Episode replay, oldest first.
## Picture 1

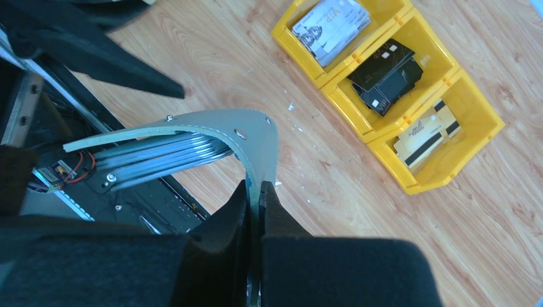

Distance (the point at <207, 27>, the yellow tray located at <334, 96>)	24cm.
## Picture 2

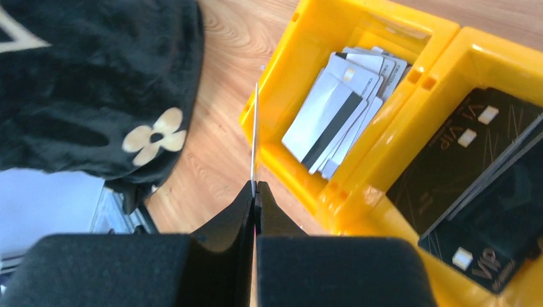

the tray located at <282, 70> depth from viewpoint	25cm.
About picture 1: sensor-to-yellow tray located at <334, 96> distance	44cm.
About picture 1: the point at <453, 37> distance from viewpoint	50cm.
